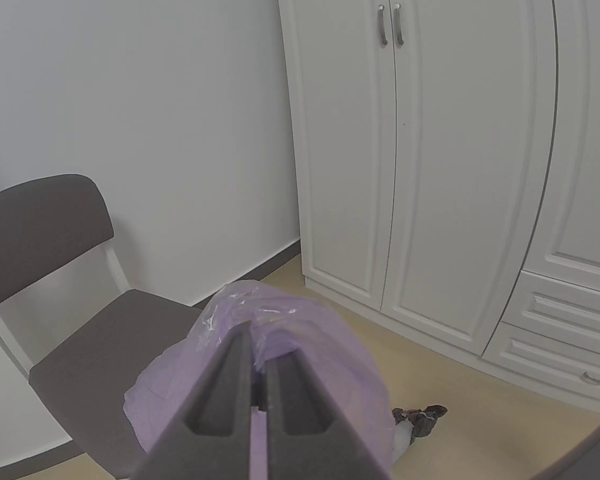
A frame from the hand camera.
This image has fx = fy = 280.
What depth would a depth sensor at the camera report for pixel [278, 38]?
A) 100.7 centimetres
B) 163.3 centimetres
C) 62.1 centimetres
A
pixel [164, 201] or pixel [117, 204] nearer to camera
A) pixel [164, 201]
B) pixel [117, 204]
B
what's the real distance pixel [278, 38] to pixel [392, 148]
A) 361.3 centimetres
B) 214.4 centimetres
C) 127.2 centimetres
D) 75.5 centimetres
D
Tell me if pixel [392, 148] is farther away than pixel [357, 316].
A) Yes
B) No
B
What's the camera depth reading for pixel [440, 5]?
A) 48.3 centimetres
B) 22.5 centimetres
A
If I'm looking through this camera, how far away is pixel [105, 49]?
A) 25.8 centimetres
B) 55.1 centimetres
B
